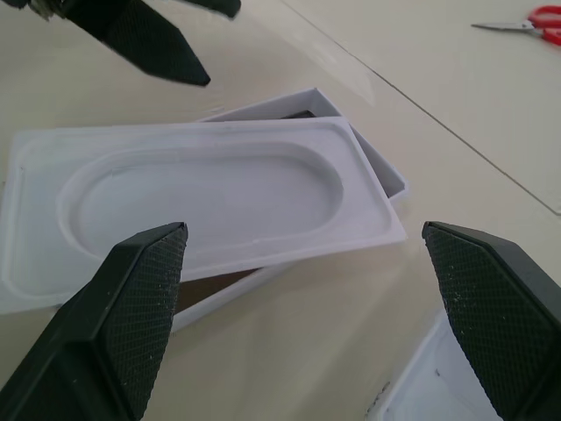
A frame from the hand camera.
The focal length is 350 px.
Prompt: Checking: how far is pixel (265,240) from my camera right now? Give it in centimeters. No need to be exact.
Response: 15 centimeters.

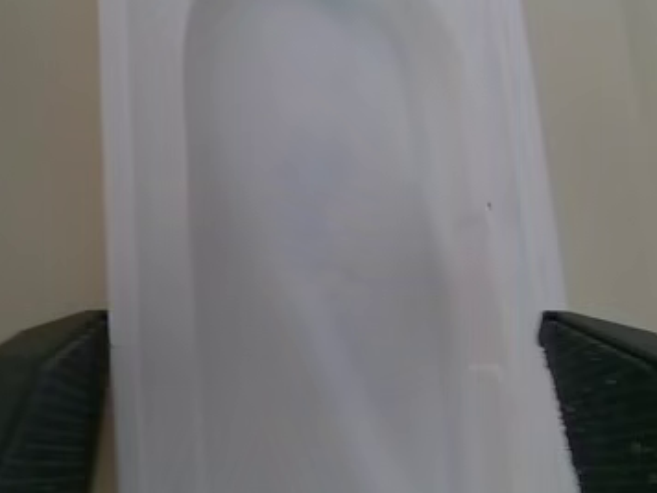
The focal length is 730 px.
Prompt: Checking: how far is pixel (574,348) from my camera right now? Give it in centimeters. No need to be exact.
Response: 10 centimeters.

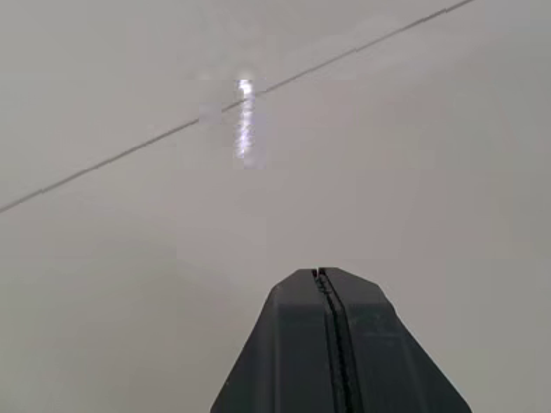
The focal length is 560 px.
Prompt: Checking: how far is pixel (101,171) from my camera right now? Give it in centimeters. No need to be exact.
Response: 23 centimeters.

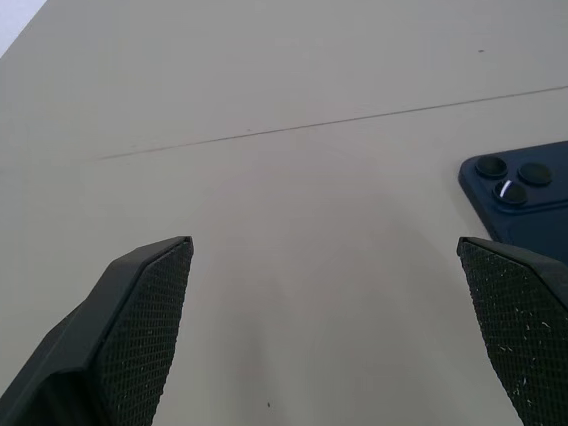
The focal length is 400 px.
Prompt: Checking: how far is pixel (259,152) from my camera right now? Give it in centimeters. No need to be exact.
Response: 24 centimeters.

